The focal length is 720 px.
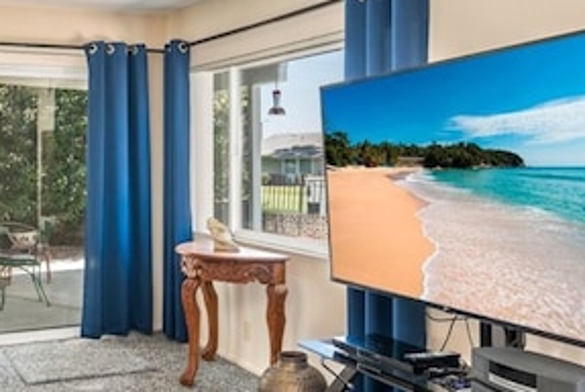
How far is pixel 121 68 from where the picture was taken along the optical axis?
4939 millimetres

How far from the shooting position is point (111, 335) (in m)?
5.06

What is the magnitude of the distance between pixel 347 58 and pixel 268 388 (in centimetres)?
163

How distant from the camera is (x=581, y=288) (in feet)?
7.21

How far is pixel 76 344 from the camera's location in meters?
4.86

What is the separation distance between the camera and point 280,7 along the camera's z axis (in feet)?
13.4

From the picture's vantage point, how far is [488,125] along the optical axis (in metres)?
2.39

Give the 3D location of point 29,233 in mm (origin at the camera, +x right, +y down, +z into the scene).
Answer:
(-1877, 277, 4905)

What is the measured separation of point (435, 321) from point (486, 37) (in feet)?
3.79

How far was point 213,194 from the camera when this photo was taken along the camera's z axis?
5042 mm

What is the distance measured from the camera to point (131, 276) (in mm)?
5163

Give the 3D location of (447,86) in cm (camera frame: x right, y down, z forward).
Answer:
(50, -37, 253)

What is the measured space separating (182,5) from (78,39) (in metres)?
0.80

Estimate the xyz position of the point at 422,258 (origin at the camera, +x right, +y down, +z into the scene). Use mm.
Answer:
(437, 212, 2667)

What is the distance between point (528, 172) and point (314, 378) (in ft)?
5.73

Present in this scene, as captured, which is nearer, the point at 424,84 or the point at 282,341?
the point at 424,84

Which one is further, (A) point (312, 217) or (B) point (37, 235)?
(B) point (37, 235)

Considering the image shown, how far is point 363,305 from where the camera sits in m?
3.28

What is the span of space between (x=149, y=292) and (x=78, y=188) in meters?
0.93

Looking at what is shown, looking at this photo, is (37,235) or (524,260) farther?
(37,235)

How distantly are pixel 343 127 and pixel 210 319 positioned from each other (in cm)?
207

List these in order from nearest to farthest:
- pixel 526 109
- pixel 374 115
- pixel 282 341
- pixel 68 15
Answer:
pixel 526 109 < pixel 374 115 < pixel 282 341 < pixel 68 15

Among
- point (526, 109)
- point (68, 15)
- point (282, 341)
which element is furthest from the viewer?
point (68, 15)
